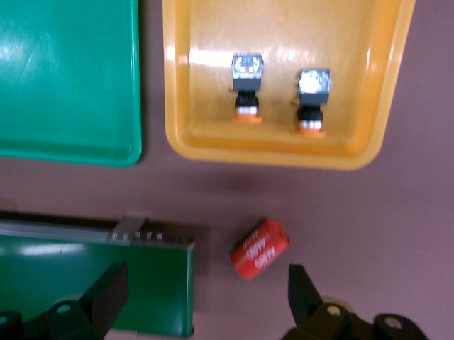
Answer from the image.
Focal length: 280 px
<question>What's the distance between the gripper's fingertips and the tray at (355, 38)? Report lengths in inches.</question>
<answer>12.3 in.</answer>
